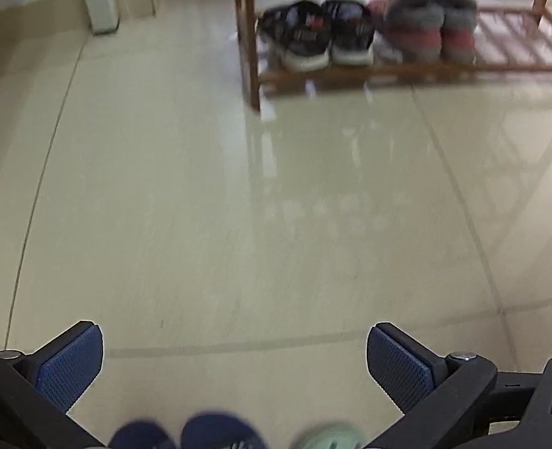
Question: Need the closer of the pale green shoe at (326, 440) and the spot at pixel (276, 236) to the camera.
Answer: pale green shoe at (326, 440)

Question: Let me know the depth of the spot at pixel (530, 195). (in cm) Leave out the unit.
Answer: 63.3

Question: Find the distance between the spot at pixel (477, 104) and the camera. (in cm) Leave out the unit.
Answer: 74.8

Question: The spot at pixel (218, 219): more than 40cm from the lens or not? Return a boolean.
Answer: True

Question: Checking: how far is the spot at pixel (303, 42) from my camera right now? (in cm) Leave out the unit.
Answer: 66.0

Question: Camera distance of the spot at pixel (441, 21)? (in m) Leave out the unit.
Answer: 0.672

